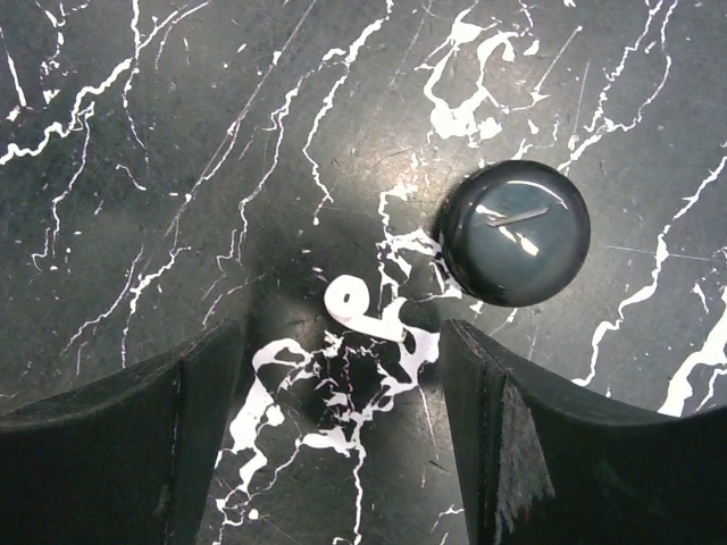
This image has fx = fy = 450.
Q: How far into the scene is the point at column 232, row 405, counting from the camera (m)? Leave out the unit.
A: 0.173
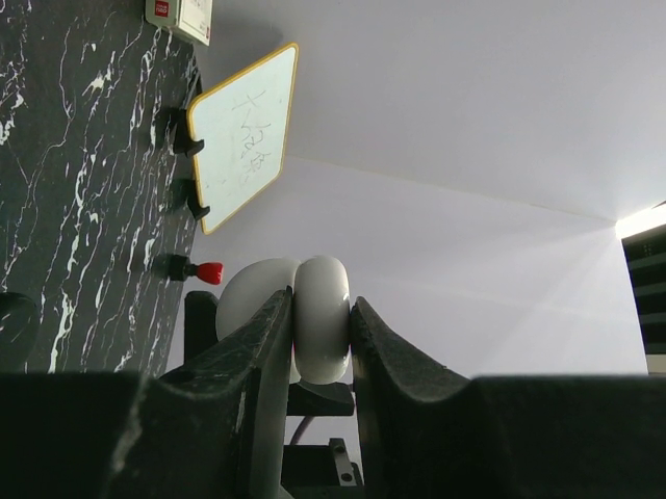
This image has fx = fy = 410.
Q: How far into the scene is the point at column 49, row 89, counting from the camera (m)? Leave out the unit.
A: 0.255
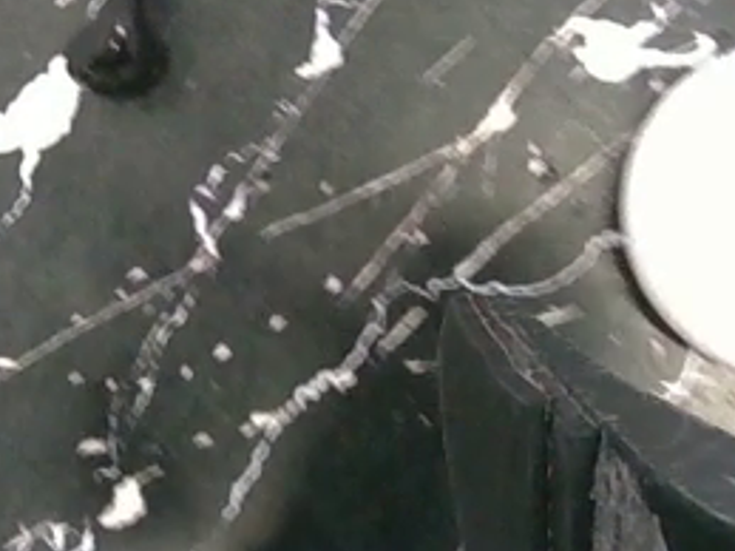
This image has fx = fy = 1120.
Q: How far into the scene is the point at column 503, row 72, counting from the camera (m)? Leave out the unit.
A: 0.182
